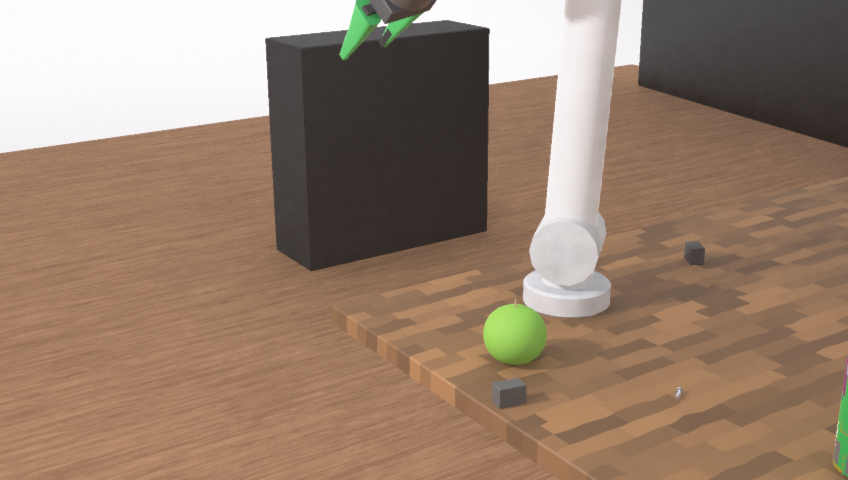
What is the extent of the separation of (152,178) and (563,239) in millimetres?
3672

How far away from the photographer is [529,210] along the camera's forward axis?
172.33 inches

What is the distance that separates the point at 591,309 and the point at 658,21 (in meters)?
5.34

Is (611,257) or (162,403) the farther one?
(162,403)

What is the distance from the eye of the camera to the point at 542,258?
1505 millimetres

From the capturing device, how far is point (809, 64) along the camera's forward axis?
544.8 cm

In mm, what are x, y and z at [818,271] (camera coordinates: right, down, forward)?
(619, 49, 1685)

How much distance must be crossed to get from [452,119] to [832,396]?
2.70 metres

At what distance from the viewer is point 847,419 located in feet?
3.61

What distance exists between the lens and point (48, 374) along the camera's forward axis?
2.99 m

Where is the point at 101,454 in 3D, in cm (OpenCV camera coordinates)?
(-77.7, 51.7, 258.6)

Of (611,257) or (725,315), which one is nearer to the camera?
(725,315)

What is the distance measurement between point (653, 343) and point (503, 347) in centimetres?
22.8

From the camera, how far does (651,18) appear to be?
6.58 meters

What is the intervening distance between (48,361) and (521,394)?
216.5 centimetres

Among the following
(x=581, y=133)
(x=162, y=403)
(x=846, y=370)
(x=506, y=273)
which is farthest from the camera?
(x=162, y=403)

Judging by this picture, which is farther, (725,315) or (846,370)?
(725,315)

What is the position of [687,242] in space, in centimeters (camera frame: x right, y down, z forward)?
(42.5, 0.4, 173.0)

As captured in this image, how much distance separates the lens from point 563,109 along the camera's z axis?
1.45 m

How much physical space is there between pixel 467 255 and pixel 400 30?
7.891 ft

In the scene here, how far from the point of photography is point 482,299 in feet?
5.20

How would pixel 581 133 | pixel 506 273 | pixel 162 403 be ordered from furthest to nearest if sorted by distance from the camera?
pixel 162 403 → pixel 506 273 → pixel 581 133

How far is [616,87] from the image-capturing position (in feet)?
22.16
